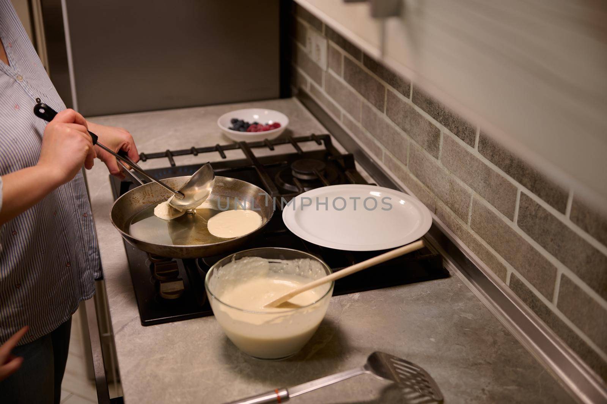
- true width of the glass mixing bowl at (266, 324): 0.17 m.
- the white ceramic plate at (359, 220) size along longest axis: 0.25 m.
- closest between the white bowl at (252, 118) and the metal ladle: The metal ladle.
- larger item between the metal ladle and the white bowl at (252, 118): The metal ladle.
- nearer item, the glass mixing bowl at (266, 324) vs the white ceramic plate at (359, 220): The glass mixing bowl.
